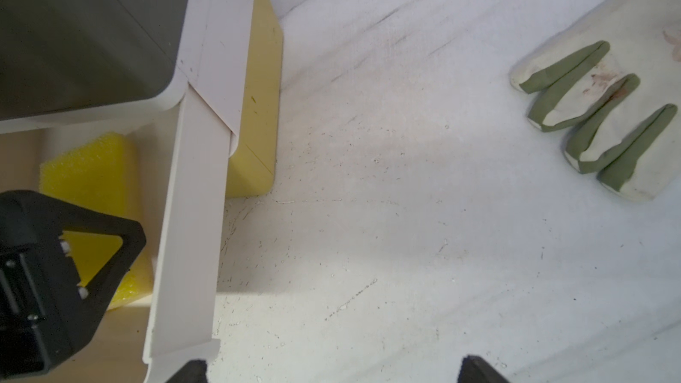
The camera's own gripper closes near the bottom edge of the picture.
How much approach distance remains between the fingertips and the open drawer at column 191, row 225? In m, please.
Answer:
0.084 metres.
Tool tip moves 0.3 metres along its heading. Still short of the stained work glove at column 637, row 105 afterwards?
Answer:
Nope.
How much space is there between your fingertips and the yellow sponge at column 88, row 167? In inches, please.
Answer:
8.9 inches.
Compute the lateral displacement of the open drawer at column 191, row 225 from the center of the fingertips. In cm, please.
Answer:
Left 8.3 centimetres.
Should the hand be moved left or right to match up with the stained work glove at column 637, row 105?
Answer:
Right.
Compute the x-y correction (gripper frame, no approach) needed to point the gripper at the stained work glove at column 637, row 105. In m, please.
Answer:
Right 0.252 metres, up 0.053 metres.
